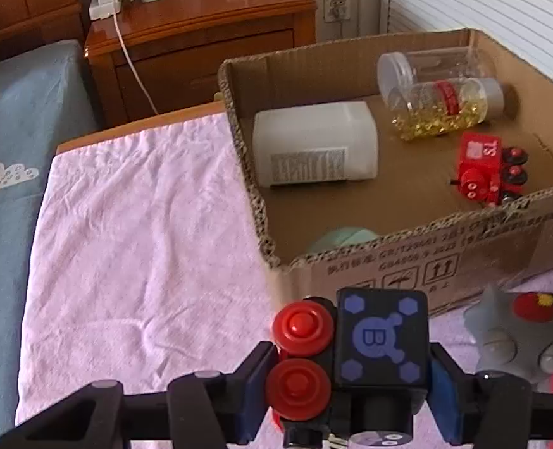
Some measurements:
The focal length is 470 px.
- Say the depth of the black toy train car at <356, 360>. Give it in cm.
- 12.7 centimeters
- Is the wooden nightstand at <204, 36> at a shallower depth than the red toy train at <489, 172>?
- Nope
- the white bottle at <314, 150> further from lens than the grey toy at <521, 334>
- Yep
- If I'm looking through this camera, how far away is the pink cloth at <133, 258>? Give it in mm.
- 327 millimeters
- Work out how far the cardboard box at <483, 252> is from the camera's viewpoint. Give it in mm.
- 233 millimeters
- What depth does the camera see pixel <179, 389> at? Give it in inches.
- 3.8 inches
